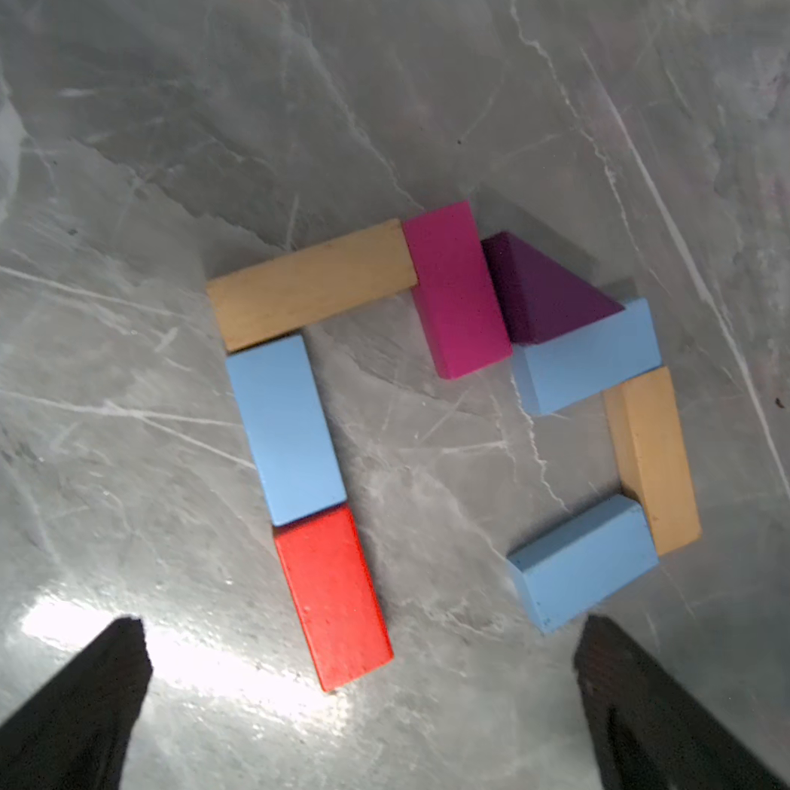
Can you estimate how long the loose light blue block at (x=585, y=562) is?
approximately 6.5 cm
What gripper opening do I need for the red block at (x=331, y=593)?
approximately 3.0 cm
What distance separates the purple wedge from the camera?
approximately 19.0 cm
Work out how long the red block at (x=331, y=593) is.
approximately 6.1 cm
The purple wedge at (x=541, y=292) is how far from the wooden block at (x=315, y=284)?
approximately 8.5 cm
